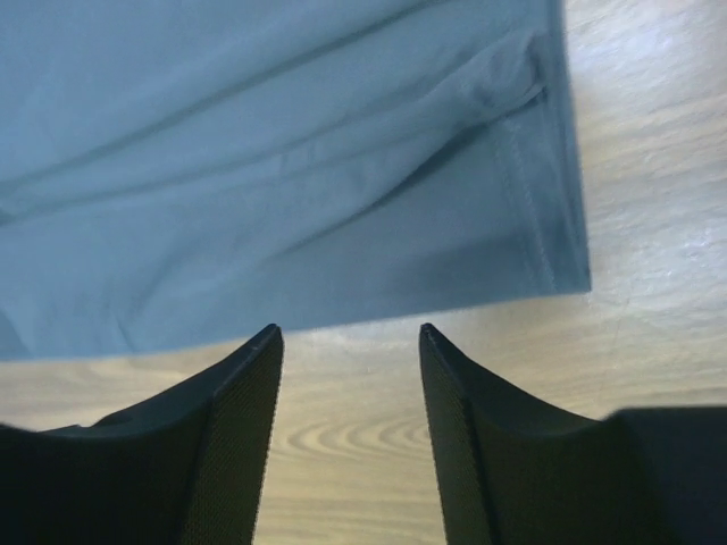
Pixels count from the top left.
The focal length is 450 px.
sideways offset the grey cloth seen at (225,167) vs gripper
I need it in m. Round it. The left-right offset of the grey cloth seen at (225,167) with respect to the end effector is 0.06 m left.
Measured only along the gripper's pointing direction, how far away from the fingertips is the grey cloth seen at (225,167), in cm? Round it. The axial distance from the jaws to the grey cloth seen at (225,167) is 10 cm.
